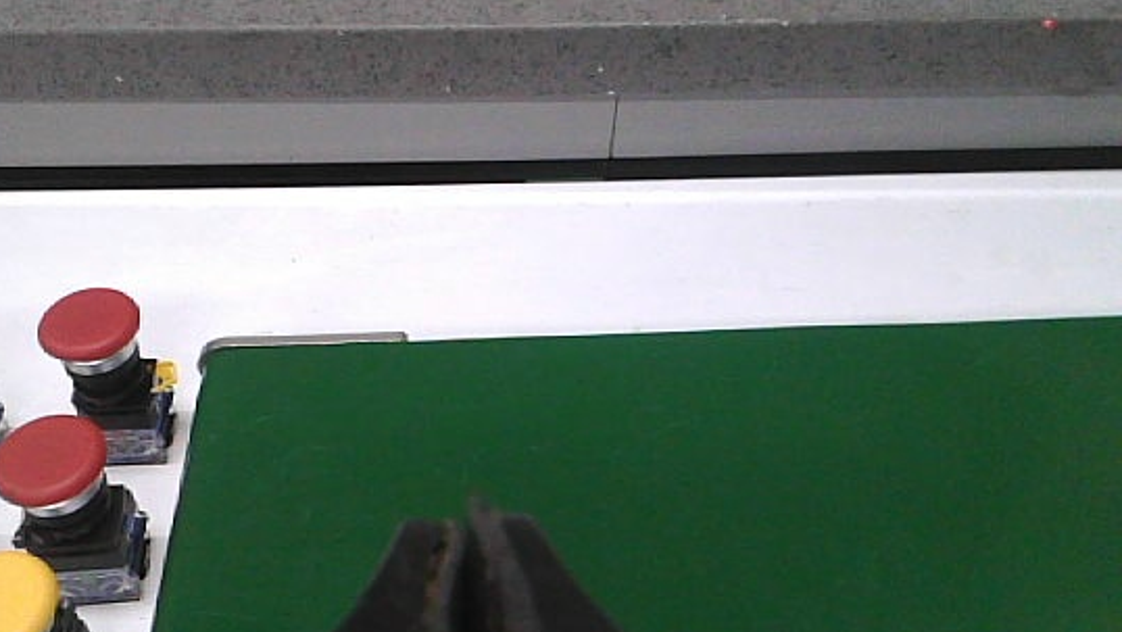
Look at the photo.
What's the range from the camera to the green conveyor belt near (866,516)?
33.2 cm.
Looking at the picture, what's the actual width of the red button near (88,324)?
3.7 cm.
